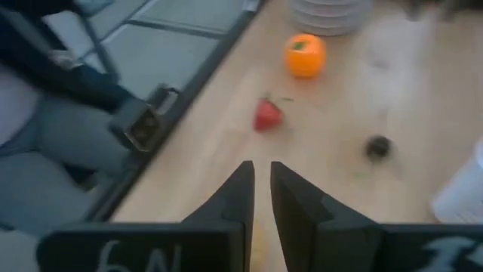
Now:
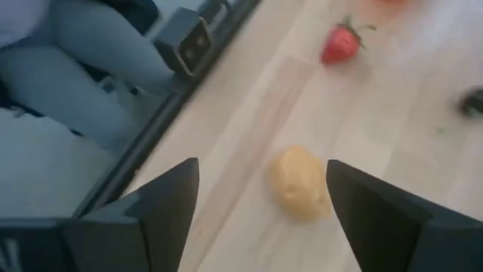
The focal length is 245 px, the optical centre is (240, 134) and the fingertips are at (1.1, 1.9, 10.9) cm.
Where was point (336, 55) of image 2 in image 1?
[263, 123]
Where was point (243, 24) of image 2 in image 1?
[190, 106]
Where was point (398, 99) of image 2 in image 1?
[318, 152]
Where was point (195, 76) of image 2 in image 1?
[147, 152]
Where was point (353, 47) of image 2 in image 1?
[275, 115]
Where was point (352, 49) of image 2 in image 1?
[274, 117]
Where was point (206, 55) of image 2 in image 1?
[156, 133]
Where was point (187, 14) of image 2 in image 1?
[136, 103]
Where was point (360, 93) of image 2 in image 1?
[287, 151]
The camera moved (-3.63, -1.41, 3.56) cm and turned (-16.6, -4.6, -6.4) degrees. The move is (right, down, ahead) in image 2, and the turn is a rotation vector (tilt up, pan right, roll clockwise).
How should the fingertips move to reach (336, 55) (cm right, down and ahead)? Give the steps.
Same point in image 1: (263, 123)
Lens distortion: small
Without the rotation = (263, 123) rotated by (16.6, 4.6, 6.4) degrees = (290, 52)
Parallax in x = 290 - 336 = -46 px
Pixels from centre = 290 - 240 = 50 px
Depth = (focal length · move right - pixels from centre · move ahead) / parallax = (245 · (-3.63) - 50 · 3.56) / (-46) = (-889.35 - 178) / (-46) = -1067.35 / (-46) = 23.2 cm
Right of the camera = (x - centre x) · depth / focal length = (336 - 240) · 23.2 / 245 = 9.1 cm
Down from the camera = (y - centre y) · depth / focal length = (55 - 134) · 23.2 / 245 = -7.5 cm
Offset = (right, down, depth) - fingertips = (9.1, -7.5, 23.2) - (1.1, 1.9, 10.9) = (8.0, -9.4, 12.3) cm
Between the fingers? no
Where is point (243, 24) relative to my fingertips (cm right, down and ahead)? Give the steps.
Same point in image 1: (190, 106)
Lens distortion: small
Without the rotation = (190, 106) rotated by (16.6, 4.6, 6.4) degrees = (215, 26)
Parallax in x = 215 - 243 = -28 px
Pixels from centre = 215 - 240 = -25 px
Depth = (focal length · move right - pixels from centre · move ahead) / parallax = (245 · (-3.63) - (-25) · 3.56) / (-28) = (-889.35 - (-89)) / (-28) = -800.35 / (-28) = 28.6 cm
Right of the camera = (x - centre x) · depth / focal length = (243 - 240) · 28.6 / 245 = 0.4 cm
Down from the camera = (y - centre y) · depth / focal length = (24 - 134) · 28.6 / 245 = -12.8 cm
Offset = (right, down, depth) - fingertips = (0.4, -12.8, 28.6) - (1.1, 1.9, 10.9) = (-0.7, -14.7, 17.7) cm
Between the fingers? no
